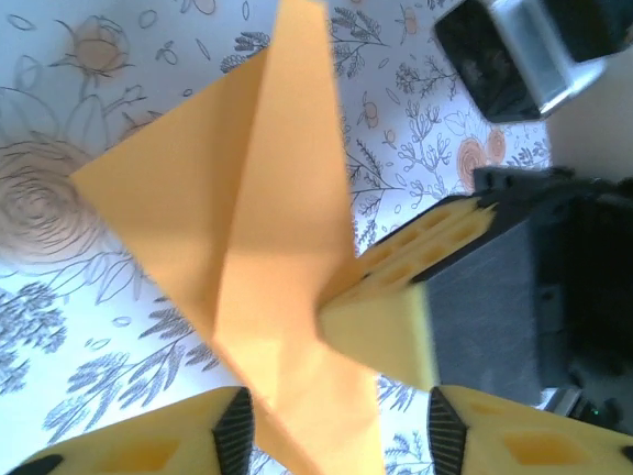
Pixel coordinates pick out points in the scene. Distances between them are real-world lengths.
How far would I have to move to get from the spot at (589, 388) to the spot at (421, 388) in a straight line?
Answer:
approx. 5.5 cm
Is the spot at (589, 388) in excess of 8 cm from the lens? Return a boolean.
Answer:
true
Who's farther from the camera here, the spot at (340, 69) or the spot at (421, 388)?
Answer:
the spot at (340, 69)
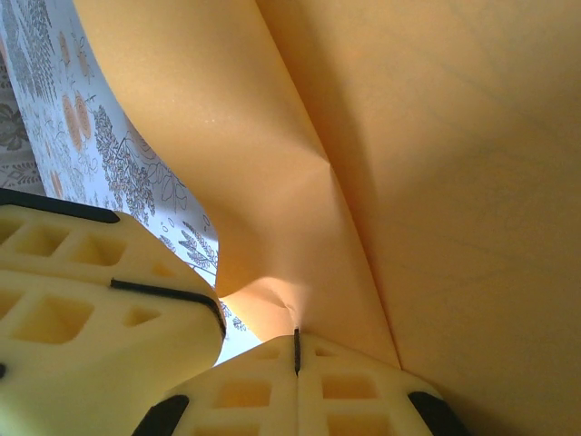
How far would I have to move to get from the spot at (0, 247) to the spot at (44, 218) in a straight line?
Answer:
approx. 1.3 cm
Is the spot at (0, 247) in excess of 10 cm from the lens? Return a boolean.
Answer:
false
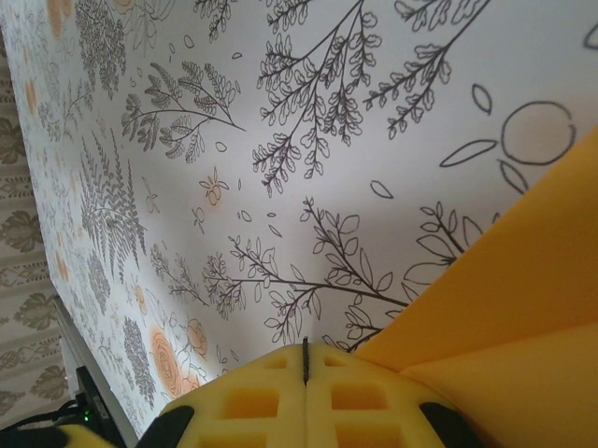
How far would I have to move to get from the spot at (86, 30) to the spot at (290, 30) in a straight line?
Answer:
approx. 17.9 cm
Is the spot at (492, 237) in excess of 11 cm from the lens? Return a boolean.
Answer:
false
